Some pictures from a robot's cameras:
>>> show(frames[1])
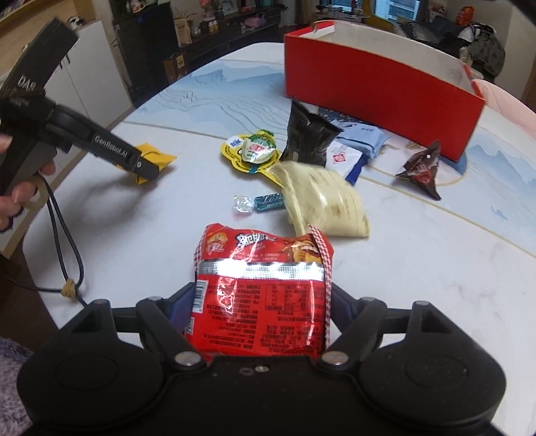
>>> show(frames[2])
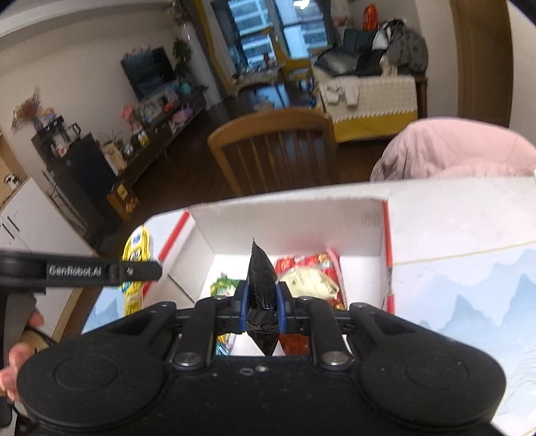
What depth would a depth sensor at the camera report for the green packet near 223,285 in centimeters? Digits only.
33.7
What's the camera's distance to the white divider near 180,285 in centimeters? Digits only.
33.6
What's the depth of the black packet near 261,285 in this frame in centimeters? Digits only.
13.0
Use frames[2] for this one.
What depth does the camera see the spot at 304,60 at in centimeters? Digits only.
354.9
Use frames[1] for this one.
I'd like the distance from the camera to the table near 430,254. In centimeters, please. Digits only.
20.4
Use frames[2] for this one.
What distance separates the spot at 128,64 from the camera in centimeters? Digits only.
248.3
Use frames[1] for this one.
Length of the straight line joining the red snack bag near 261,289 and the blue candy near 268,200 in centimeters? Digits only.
12.4
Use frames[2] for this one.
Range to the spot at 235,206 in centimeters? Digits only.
33.3
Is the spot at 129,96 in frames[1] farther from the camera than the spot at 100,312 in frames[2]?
Yes.
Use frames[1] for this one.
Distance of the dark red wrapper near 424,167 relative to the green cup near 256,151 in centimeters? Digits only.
18.2
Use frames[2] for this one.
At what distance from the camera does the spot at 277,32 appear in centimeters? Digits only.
345.7
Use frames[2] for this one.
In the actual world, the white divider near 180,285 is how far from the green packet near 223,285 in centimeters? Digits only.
6.2
